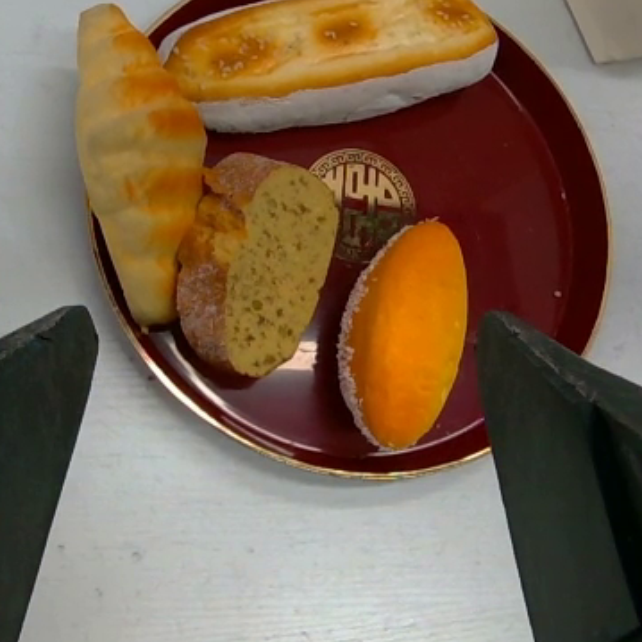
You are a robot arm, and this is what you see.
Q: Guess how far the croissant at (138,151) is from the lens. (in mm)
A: 308 mm
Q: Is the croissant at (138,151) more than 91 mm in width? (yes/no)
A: no
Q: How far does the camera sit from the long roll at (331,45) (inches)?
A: 15.2 in
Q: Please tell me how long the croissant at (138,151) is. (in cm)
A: 13.9 cm
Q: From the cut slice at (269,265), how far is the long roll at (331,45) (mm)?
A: 130 mm
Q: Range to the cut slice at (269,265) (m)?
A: 0.345 m
